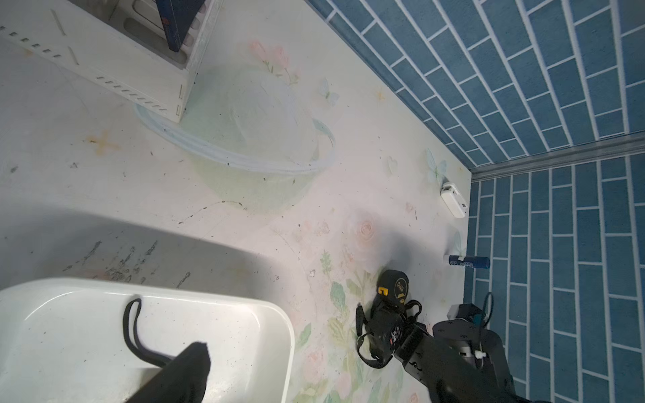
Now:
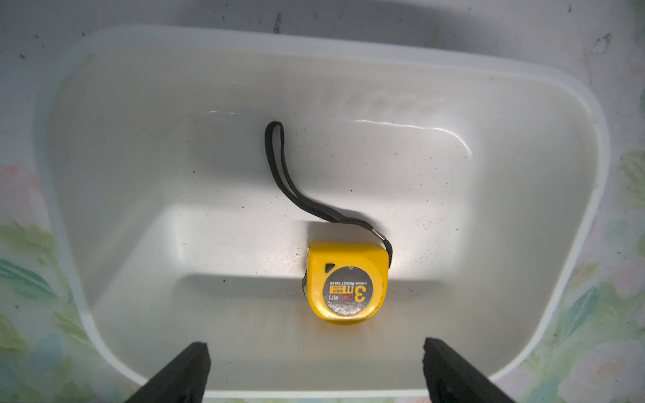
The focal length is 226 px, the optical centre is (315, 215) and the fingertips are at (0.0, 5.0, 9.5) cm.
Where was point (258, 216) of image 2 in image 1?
[98, 367]
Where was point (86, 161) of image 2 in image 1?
out of view
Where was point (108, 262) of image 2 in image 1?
out of view
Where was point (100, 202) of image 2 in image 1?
out of view
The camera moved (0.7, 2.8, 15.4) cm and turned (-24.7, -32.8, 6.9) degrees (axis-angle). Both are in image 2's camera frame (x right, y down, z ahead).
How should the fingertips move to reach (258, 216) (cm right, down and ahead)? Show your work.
In image 1: (98, 367)
Lens distortion: small, but non-square pixels can throw off triangulation
Estimated depth ≈ 16.4 cm
Right of the camera = (x − centre x) × depth / focal length = (258 − 315) × 16.4 / 226 = -4.1 cm
Down from the camera = (y − centre y) × depth / focal length = (216 − 215) × 16.4 / 226 = 0.1 cm
Offset = (right, down, depth) − fingertips = (-4.1, 0.1, 16.4) − (0.0, 5.0, 9.5) = (-4.1, -4.9, 6.9) cm
Between the fingers? no
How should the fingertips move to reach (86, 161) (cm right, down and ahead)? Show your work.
In image 1: out of view, so can't triangulate
Estimated depth ≈ 9.9 cm
Right of the camera = (x − centre x) × depth / focal length = (86 − 315) × 9.9 / 226 = -10.0 cm
Down from the camera = (y − centre y) × depth / focal length = (161 − 215) × 9.9 / 226 = -2.4 cm
Offset = (right, down, depth) − fingertips = (-10.0, -2.4, 9.9) − (0.0, 5.0, 9.5) = (-10.0, -7.4, 0.4) cm
Between the fingers? no
